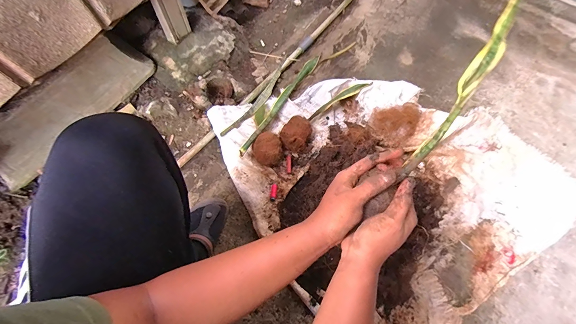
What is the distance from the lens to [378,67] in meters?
1.01

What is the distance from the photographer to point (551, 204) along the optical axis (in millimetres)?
811

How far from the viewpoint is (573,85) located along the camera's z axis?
3.299 ft

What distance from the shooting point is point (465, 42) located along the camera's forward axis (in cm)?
105.4

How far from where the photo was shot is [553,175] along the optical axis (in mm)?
846

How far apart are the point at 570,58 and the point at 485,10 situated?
355 millimetres

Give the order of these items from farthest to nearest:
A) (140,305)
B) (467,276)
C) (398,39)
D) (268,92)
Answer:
(398,39) > (268,92) > (467,276) > (140,305)

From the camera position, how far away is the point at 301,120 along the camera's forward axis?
83.6 cm

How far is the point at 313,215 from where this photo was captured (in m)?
0.40

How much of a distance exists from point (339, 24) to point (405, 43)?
255 millimetres

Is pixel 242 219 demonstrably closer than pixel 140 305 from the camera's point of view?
No

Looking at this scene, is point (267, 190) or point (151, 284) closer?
point (151, 284)

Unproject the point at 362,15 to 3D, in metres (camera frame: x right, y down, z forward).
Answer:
(0.289, -0.568, 1.092)

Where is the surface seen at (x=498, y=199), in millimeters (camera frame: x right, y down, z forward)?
(606, 109, 812)

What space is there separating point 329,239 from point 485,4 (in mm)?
1312

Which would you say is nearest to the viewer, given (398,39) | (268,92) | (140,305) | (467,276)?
(140,305)

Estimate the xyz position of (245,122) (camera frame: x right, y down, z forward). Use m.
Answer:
(-0.131, -0.121, 0.862)

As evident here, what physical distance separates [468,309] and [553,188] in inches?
18.24

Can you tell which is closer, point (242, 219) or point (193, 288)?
point (193, 288)

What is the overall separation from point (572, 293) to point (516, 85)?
67.9cm

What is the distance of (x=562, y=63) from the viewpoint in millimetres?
1047

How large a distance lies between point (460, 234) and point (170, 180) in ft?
2.46

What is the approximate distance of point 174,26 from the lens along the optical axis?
2.689 ft
